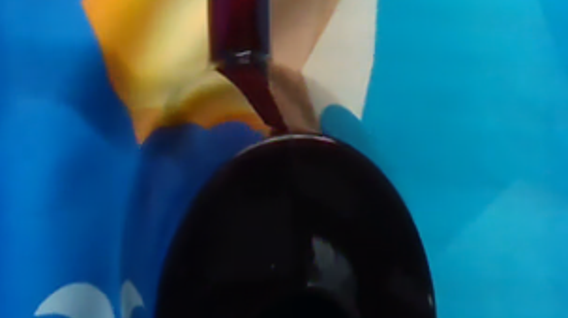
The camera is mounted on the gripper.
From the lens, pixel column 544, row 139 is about 36.8 cm away.
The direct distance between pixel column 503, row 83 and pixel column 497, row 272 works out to 8.2 cm.
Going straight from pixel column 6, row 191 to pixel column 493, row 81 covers 20.9 cm.
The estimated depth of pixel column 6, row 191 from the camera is 34.2 cm.
